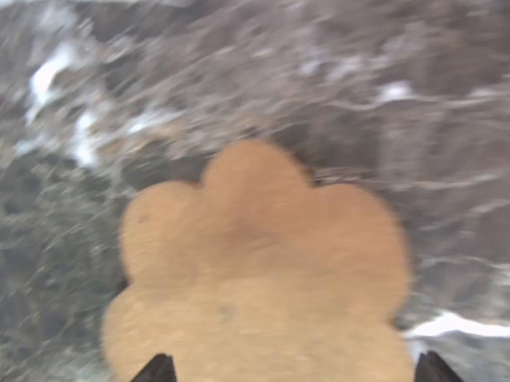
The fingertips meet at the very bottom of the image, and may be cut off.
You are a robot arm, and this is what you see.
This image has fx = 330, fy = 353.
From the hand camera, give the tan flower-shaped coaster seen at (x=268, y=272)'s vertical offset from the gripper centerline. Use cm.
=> up by 0.5 cm
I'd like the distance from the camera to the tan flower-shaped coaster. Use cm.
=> around 12.2 cm
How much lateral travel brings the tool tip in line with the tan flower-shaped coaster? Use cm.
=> left by 0.8 cm
